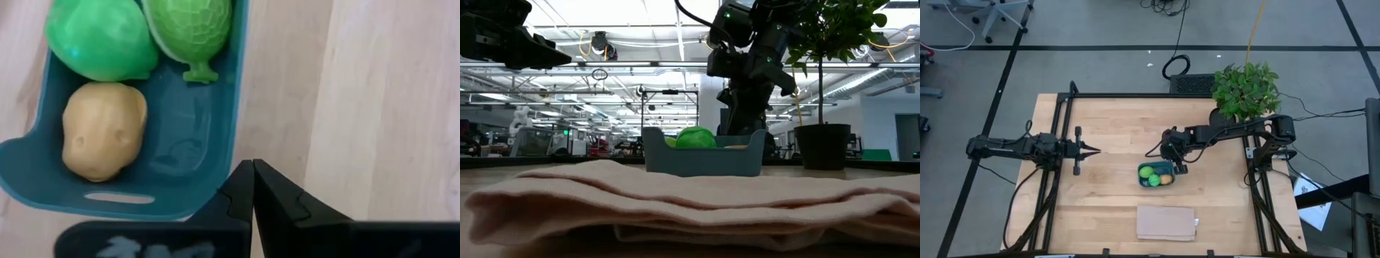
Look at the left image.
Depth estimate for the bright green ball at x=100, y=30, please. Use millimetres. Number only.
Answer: 114
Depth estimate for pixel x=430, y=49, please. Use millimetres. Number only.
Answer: 175
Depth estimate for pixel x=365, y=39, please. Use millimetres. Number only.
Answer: 173
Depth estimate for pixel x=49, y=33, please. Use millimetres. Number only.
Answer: 115
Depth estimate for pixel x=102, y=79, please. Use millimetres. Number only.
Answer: 129
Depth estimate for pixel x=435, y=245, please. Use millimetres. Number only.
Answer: 35
